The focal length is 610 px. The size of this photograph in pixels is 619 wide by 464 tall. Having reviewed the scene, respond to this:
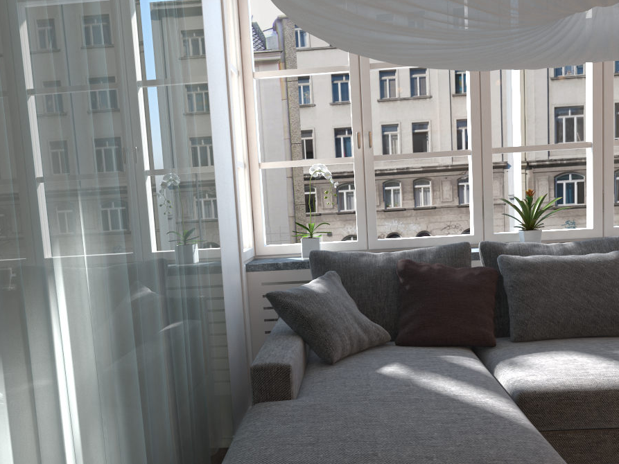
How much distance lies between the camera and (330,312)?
8.86ft

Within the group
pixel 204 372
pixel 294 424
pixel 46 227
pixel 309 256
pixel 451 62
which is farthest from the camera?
pixel 309 256

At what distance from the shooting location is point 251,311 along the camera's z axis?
3.45 meters

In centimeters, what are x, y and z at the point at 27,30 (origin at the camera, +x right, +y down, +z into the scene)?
(-54, -39, 120)

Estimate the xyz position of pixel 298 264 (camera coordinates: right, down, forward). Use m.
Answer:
(-0.06, 0.18, 3.41)

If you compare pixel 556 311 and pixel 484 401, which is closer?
pixel 484 401

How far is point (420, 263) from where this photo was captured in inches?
119

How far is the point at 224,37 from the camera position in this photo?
3.20 meters

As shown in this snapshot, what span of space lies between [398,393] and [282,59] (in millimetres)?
60571

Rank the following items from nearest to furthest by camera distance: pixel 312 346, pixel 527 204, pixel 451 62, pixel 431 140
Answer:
pixel 451 62 < pixel 312 346 < pixel 527 204 < pixel 431 140

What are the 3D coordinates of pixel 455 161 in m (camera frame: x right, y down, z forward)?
(13.30, -6.36, 56.38)

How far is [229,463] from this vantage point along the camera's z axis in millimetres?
1658

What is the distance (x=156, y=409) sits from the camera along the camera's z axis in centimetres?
177

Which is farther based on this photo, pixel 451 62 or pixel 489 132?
pixel 489 132

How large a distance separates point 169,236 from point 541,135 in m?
53.2

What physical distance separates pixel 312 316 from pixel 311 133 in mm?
59354

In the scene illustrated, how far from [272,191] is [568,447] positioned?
59.7m

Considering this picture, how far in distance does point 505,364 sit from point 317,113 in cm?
5956

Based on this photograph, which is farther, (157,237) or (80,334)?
(157,237)

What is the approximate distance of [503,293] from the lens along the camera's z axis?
298cm

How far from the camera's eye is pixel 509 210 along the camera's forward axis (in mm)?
54318

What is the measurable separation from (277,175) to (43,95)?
6031cm

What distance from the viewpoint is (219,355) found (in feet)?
8.65
